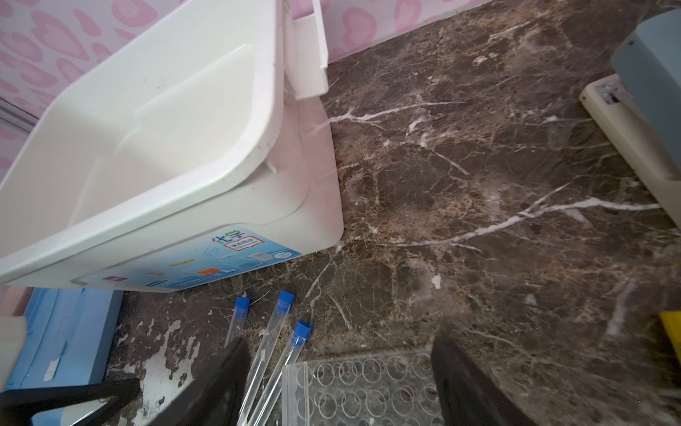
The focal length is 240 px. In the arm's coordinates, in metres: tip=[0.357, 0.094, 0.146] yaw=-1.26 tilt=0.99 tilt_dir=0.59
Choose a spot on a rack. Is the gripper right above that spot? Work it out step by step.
Rack: pixel (360, 387)
Going straight down, the gripper lands at: (397, 346)
Error right in the image: about -0.034 m
Error up in the image: about -0.029 m
Image right, in the arm's axes = (cos(yaw), sin(yaw)) = (cos(-1.26), sin(-1.26)) = (0.306, -0.952)
Image up, in the arm's axes = (-sin(yaw), cos(yaw)) = (0.952, 0.306)
Move = error right * image right + error up * image up = -0.034 * (0.306, -0.952) + (-0.029) * (0.952, 0.306) = (-0.038, 0.023) m
New position = tip + move = (0.357, 0.094) + (-0.038, 0.023) = (0.319, 0.117) m
Distance to move = sqrt((-0.038)^2 + 0.023^2) = 0.044 m
Lined up (within 0.02 m)? 0.044 >= 0.02, so no
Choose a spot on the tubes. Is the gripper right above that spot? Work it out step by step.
Tubes: pixel (279, 321)
Going straight down, the gripper lands at: (397, 346)
Error right in the image: about -0.118 m
Error up in the image: about 0.022 m
Image right, in the arm's axes = (cos(yaw), sin(yaw)) = (cos(-1.26), sin(-1.26)) = (0.306, -0.952)
Image up, in the arm's axes = (-sin(yaw), cos(yaw)) = (0.952, 0.306)
Move = error right * image right + error up * image up = -0.118 * (0.306, -0.952) + 0.022 * (0.952, 0.306) = (-0.015, 0.119) m
New position = tip + move = (0.357, 0.094) + (-0.015, 0.119) = (0.342, 0.213) m
Distance to move = sqrt((-0.015)^2 + 0.119^2) = 0.120 m
Lined up (within 0.02 m)? 0.120 >= 0.02, so no
